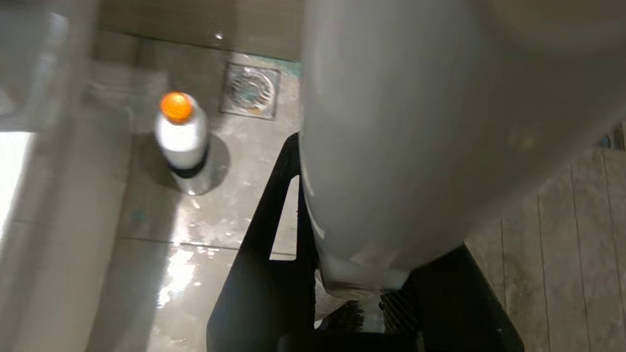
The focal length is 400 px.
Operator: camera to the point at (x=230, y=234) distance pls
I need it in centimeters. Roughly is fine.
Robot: around 67 centimeters
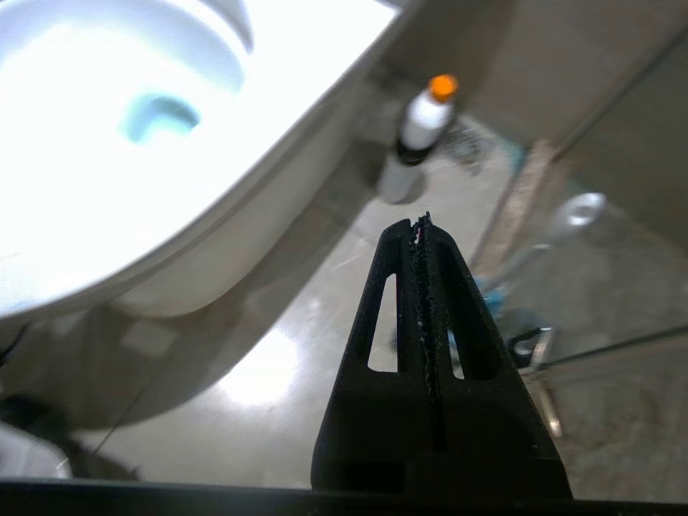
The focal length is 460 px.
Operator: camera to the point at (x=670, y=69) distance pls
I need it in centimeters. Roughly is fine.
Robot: around 63 centimeters
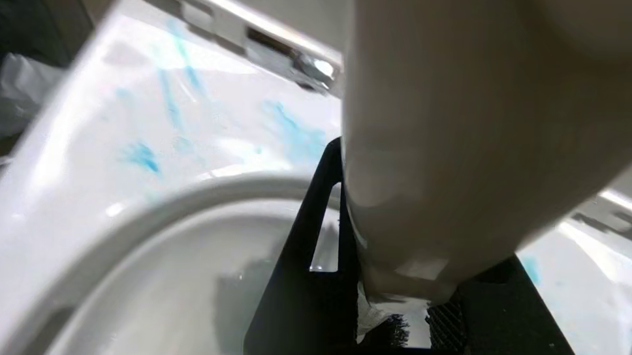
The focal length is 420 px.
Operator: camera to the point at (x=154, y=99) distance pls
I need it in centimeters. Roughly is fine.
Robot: around 25 centimeters
